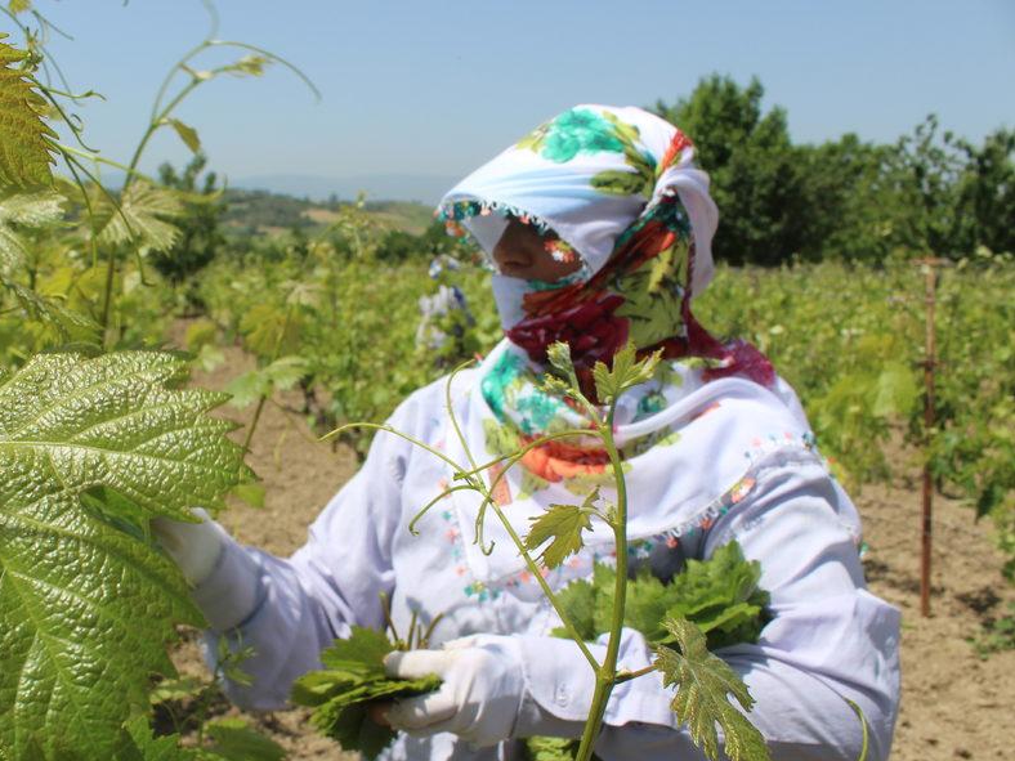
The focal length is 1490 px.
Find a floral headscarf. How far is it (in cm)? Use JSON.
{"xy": [617, 277], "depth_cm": 174.0}
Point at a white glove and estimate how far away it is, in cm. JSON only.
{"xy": [463, 688], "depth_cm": 140.2}
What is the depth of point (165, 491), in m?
0.81
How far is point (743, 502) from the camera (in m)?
1.57
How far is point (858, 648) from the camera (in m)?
1.46
